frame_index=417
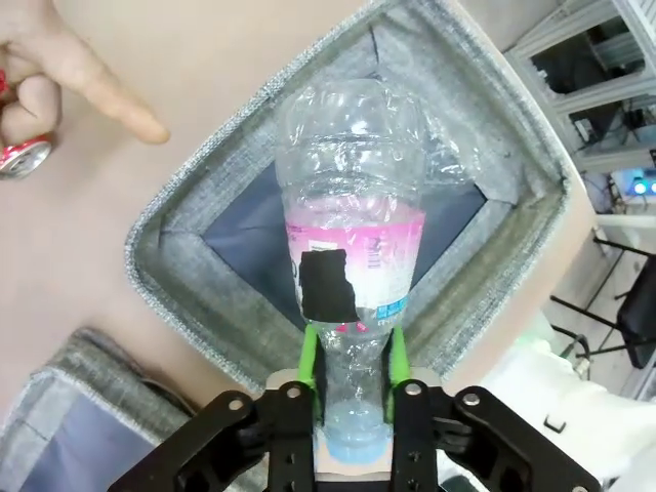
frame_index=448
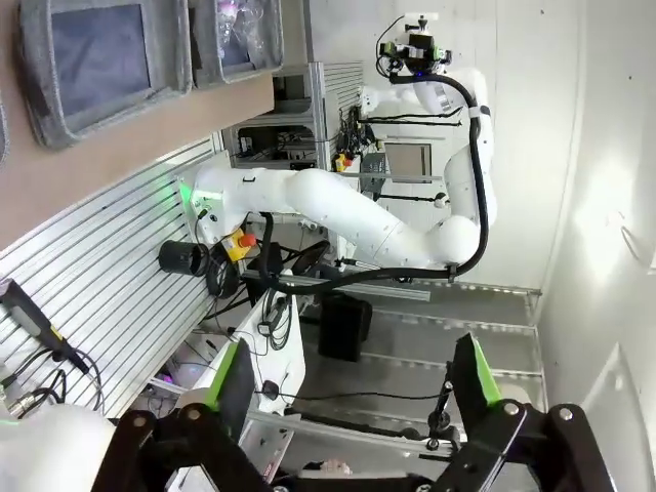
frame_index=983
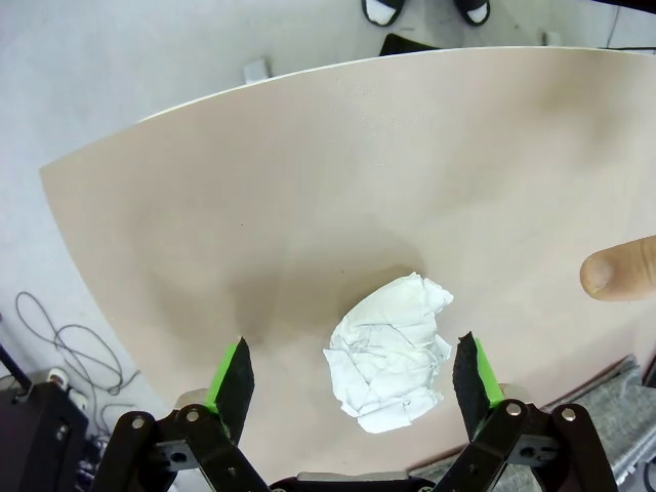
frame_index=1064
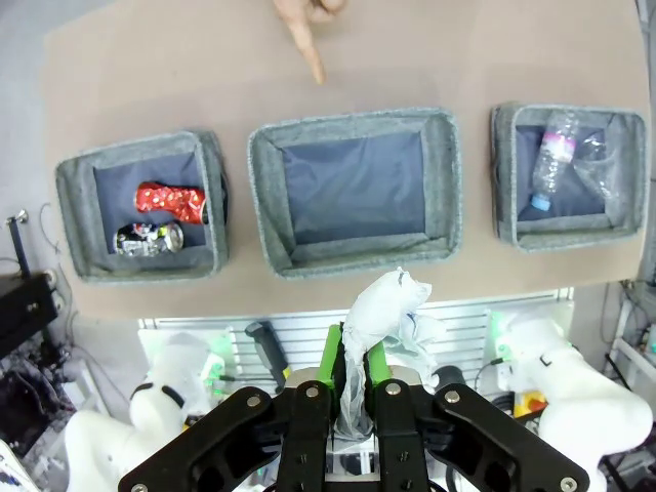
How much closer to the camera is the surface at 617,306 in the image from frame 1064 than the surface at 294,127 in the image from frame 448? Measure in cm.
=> 78.4
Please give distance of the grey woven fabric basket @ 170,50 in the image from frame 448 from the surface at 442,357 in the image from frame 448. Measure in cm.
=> 326.8
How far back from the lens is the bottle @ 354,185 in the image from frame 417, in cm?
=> 10.8
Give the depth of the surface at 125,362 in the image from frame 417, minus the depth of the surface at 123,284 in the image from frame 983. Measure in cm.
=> 12.7
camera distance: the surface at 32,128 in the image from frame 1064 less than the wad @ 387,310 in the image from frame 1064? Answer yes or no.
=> no
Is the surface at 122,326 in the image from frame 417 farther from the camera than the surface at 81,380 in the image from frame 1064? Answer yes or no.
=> no
